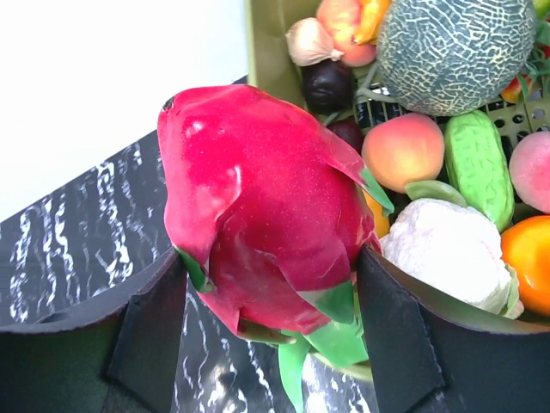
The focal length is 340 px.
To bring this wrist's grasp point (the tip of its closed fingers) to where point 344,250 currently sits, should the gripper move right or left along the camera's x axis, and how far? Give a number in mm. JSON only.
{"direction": "right", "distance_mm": 27}

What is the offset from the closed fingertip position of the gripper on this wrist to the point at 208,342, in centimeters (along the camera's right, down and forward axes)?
(-9.3, 15.9, 30.6)

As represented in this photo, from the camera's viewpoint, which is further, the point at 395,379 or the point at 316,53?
the point at 316,53

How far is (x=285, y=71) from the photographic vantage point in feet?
1.09

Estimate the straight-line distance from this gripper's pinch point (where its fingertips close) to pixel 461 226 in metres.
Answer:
0.18

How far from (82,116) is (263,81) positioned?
33.4cm

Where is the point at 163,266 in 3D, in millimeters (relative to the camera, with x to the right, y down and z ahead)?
(-40, 19, 116)

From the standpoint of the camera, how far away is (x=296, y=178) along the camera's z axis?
122 millimetres

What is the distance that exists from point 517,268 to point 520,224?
0.04m

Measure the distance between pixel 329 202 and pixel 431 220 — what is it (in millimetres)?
179

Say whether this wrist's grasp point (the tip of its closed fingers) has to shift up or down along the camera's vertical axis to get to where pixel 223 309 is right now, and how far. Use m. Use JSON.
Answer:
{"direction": "down", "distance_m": 0.021}

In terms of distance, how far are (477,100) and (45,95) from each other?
1.589ft

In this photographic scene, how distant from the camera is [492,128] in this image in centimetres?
28.0

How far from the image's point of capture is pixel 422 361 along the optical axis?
77mm

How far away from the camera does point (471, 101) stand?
0.830ft

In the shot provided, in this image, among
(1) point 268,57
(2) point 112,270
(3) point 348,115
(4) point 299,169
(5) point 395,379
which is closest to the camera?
(5) point 395,379

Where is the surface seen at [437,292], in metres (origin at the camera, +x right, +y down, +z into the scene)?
(0.044, 0.023, 0.092)

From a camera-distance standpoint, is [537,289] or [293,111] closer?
[293,111]

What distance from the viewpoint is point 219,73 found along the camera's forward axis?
1.567 ft

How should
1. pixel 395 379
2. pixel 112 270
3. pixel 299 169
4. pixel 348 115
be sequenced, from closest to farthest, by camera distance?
pixel 395 379 < pixel 299 169 < pixel 348 115 < pixel 112 270

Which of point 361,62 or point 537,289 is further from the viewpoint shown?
point 361,62

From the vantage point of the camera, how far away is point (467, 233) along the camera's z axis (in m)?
0.26

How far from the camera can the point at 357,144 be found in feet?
1.09

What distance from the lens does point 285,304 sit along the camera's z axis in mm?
132

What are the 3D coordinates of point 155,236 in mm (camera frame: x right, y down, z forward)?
(-192, 40, 522)

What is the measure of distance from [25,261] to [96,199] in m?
0.22

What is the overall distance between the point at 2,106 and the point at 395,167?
477 millimetres
